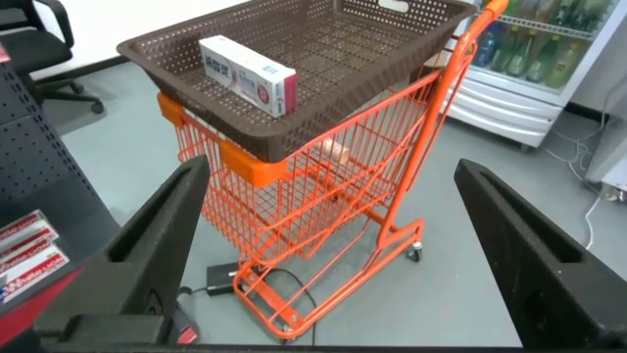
1. In this image, is the white box narrower than 0.04 m?
Options: Yes | No
No
2. Kindly provide the distance between the basket and the white box.
Options: 0.08 m | 0.13 m
0.13 m
3. Quick one: depth of the basket?
Options: 0.21 m | 0.40 m
0.40 m
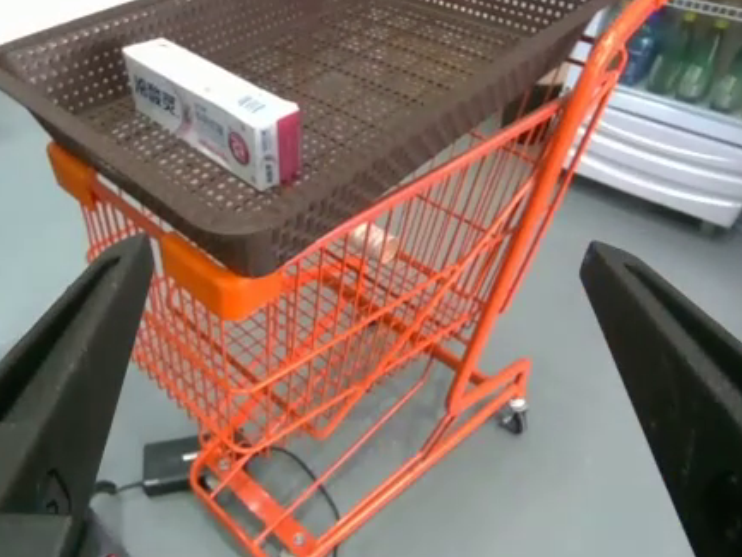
4. Quick one: depth of the white box?
Options: 0.41 m | 0.80 m
0.41 m
